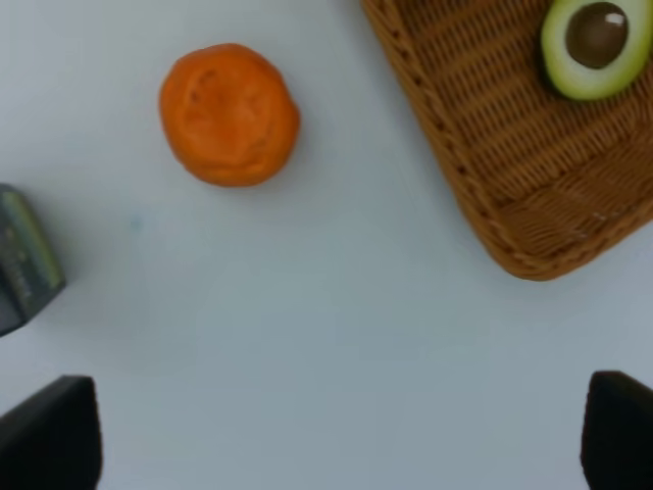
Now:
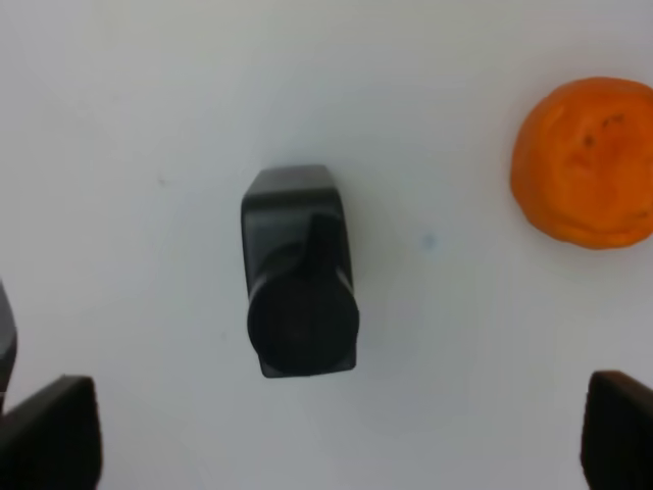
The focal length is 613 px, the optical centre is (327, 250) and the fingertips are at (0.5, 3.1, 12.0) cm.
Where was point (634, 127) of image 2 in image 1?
[228, 76]
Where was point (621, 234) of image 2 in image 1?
[256, 164]
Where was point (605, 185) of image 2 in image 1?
[222, 128]
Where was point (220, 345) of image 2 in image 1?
out of view
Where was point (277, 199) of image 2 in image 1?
out of view
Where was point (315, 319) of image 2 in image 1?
out of view
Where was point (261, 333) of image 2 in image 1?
out of view
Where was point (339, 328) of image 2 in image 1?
out of view
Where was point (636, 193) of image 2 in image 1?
[250, 126]
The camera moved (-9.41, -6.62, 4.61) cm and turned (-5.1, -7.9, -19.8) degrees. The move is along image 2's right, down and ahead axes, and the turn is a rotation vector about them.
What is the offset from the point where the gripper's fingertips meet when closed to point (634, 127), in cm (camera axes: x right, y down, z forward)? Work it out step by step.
Match in image 1: (228, 76)
Lens distortion: small
Corrected for the turn = (228, 76) rotated by (5.1, 7.9, 19.8) degrees = (386, 8)
Disparity in x = 386 - 634 = -248 px
Pixels from centre = 386 - 327 = 59 px
Depth = (focal length · move right - pixels from centre · move ahead) / disparity = (613 · (-9.41) - 59 · 4.61) / (-248) = (-5768.33 - 271.99) / (-248) = -6040.32 / (-248) = 24.4 cm
Right of the camera ≈ 12.1 cm
Down from the camera ≈ -4.8 cm
From the fingertips = (right, down, depth) - fingertips = (12.1, -4.8, 24.4) - (0.5, 3.1, 12.0) = (11.6, -7.9, 12.4) cm
Is that point where the fingertips would close? no
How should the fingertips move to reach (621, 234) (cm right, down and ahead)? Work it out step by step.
Match in image 1: (256, 164)
Lens distortion: small
Corrected for the turn = (256, 164) rotated by (5.1, 7.9, 19.8) degrees = (382, 104)
Disparity in x = 382 - 621 = -239 px
Pixels from centre = 382 - 327 = 55 px
Depth = (focal length · move right - pixels from centre · move ahead) / disparity = (613 · (-9.41) - 55 · 4.61) / (-239) = (-5768.33 - 253.55) / (-239) = -6021.88 / (-239) = 25.2 cm
Right of the camera = (x - centre x) · depth / focal length = (621 - 327) · 25.2 / 613 = 12.1 cm
Down from the camera = (y - centre y) · depth / focal length = (234 - 250) · 25.2 / 613 = -0.7 cm
From the fingertips = (right, down, depth) - fingertips = (12.1, -0.7, 25.2) - (0.5, 3.1, 12.0) = (11.6, -3.8, 13.2) cm
Is that point where the fingertips would close? no
